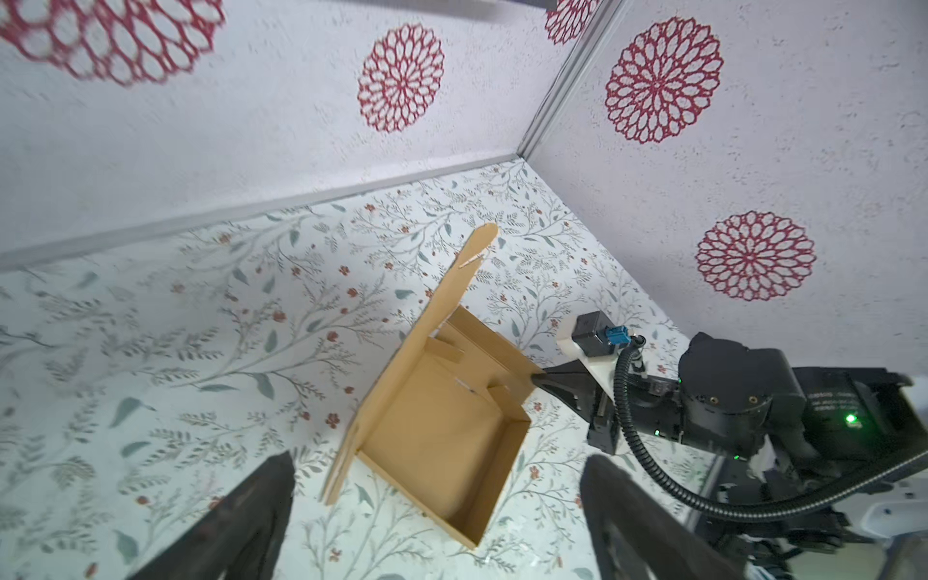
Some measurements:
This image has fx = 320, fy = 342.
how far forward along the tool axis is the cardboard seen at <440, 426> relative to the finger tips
0.240 m along the approach axis.
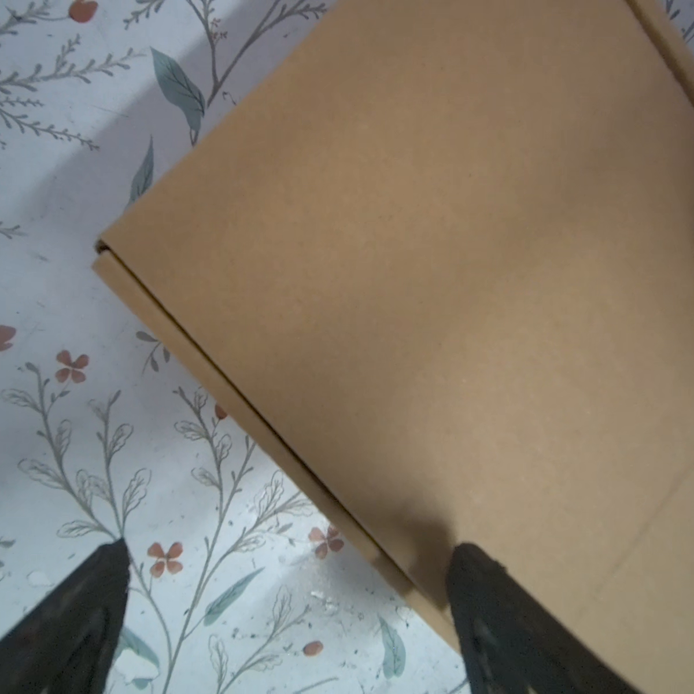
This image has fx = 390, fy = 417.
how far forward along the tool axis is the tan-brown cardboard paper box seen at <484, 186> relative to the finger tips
0.047 m along the approach axis.
